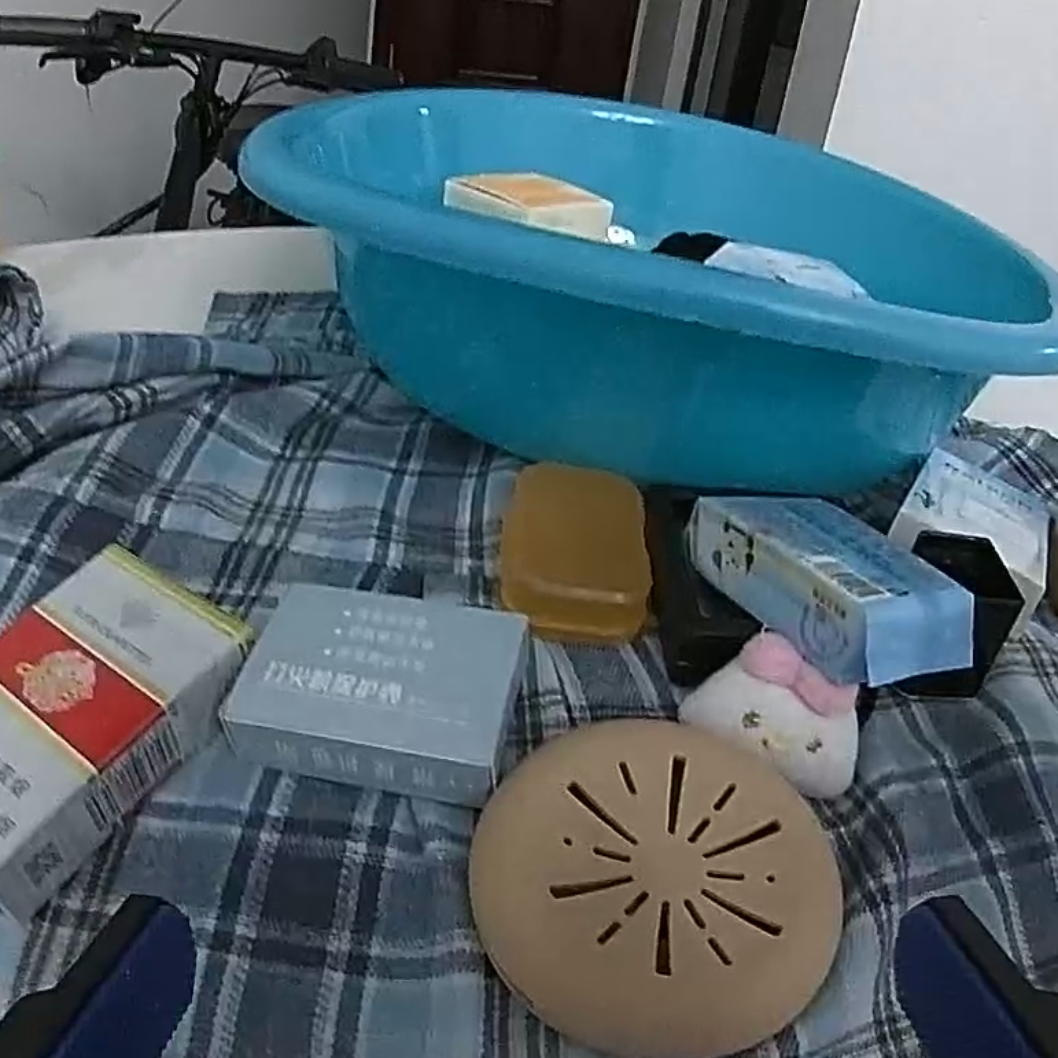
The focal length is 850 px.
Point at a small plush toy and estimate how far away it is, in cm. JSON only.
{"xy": [776, 719], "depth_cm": 19.8}
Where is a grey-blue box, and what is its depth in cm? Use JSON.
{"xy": [378, 692], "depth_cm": 18.7}
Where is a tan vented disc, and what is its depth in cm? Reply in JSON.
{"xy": [659, 891], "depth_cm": 16.7}
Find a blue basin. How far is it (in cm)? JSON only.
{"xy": [686, 349], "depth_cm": 21.1}
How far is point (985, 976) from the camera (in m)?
0.086
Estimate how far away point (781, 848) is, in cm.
17.6
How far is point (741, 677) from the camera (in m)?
0.203
